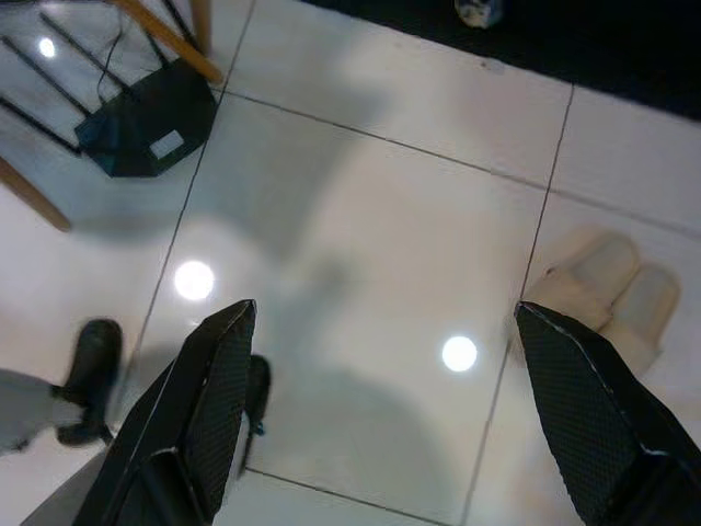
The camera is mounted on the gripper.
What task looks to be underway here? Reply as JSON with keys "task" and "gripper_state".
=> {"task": "unclear, possibly approaching something on the floor to pick it up", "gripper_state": "open and empty"}
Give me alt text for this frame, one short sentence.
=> An open black gripper looks down at a shiny tiled floor with slippers, a black router and someone's feet in view.
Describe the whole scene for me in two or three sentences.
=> The camera looks down at glossy pale floor tiles with bright light reflections, between two open black gripper fingers. A pair of beige slippers sits on the right, and a black device with several antennas is at the upper left near some wooden legs. A person in grey trousers and dark footwear stands at the lower left.
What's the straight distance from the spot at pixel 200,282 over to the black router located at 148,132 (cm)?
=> 25.2 cm.
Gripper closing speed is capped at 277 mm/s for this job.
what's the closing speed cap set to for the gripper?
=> The gripper closing speed is capped at 277 mm/s.
